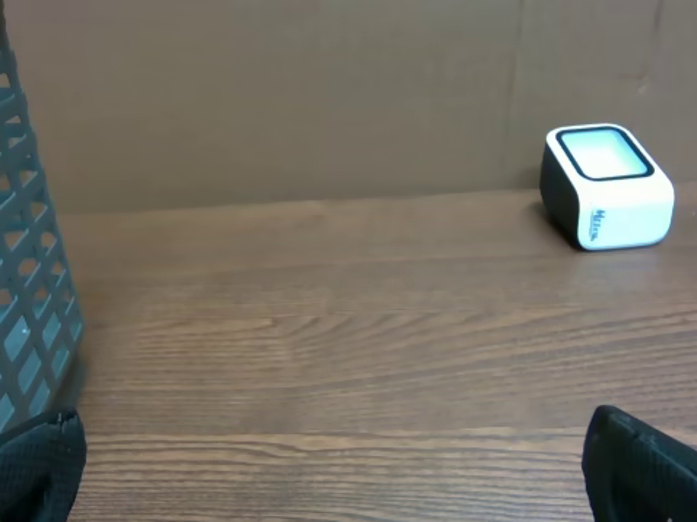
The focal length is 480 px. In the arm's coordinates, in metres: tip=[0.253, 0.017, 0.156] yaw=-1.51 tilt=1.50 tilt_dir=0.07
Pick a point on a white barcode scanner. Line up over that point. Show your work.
White barcode scanner: at (605, 184)
Where the gripper would land: below the picture
Gap right in the picture ≈ 0.255 m
Gap up in the picture ≈ 0.356 m
Picture right, in the arm's axes = (cos(yaw), sin(yaw)) = (cos(-1.51), sin(-1.51)) = (0.061, -0.998)
Picture up, in the arm's axes = (-sin(yaw), cos(yaw)) = (0.998, 0.061)
Move = gap right * picture right + gap up * picture up = 0.255 * (0.061, -0.998) + 0.356 * (0.998, 0.061) = (0.371, -0.233) m
Target = tip + move = (0.253, 0.017) + (0.371, -0.233) = (0.624, -0.216) m
Length of the move = sqrt(0.371^2 + (-0.233)^2) = 0.438 m
Lined up before the move (within 0.02 m)? 0.438 >= 0.02, so no
